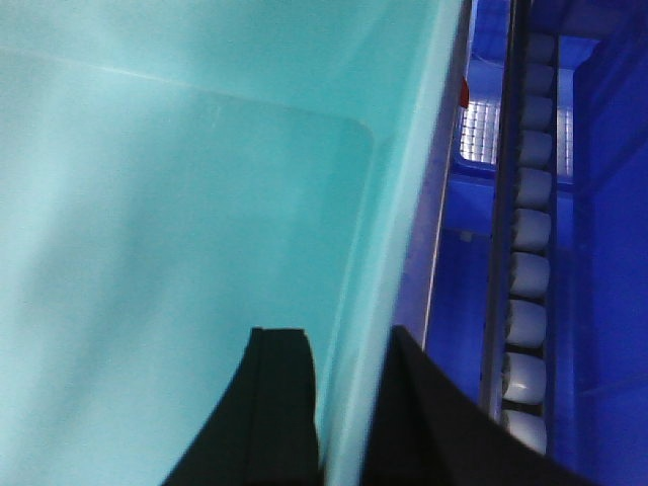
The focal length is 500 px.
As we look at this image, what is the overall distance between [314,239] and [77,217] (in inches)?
3.88

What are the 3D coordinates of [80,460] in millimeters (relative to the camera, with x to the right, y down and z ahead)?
(-95, 91, 197)

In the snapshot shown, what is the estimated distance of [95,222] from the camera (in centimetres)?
20.9

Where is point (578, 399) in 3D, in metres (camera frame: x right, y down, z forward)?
(0.160, 0.108, 0.316)

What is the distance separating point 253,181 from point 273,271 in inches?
1.53

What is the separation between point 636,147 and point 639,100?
4.2 centimetres

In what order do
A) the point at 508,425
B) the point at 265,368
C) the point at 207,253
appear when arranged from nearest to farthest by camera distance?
the point at 265,368 < the point at 207,253 < the point at 508,425

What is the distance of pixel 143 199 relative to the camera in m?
0.21

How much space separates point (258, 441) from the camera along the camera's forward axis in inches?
3.00

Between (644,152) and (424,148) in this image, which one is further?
(644,152)

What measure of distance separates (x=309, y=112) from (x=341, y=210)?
4.6 cm

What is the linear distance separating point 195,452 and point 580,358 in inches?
12.42

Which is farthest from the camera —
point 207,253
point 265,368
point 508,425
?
point 508,425

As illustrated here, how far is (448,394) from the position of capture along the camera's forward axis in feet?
0.28

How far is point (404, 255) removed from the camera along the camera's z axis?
4.37 inches

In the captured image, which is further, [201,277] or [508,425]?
[508,425]

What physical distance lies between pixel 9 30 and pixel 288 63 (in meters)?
0.12

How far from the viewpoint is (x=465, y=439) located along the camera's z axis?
0.07m

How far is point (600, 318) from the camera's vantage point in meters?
0.31

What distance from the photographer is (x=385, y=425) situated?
0.273 feet

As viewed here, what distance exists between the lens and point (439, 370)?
3.65 inches

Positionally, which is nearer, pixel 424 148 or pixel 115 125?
pixel 424 148

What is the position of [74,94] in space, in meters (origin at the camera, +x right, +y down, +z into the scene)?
(-0.105, -0.056, 0.213)
